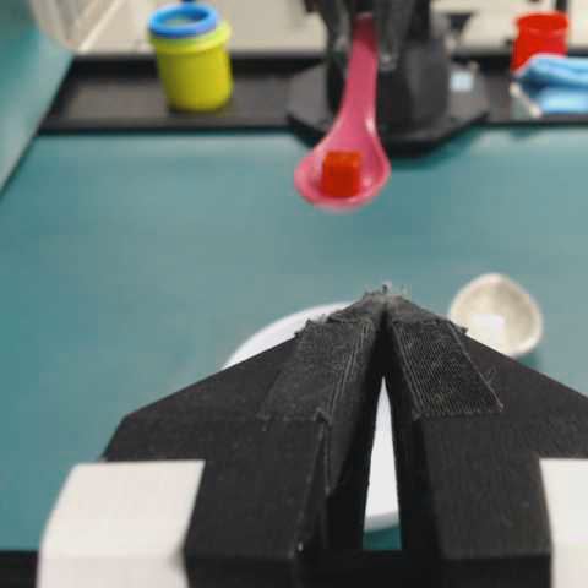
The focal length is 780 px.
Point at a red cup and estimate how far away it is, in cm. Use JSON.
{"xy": [540, 37], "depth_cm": 87.3}
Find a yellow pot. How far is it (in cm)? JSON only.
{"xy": [191, 55], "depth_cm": 78.8}
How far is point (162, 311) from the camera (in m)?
0.57
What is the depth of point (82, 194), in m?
0.70
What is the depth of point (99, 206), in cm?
68.3
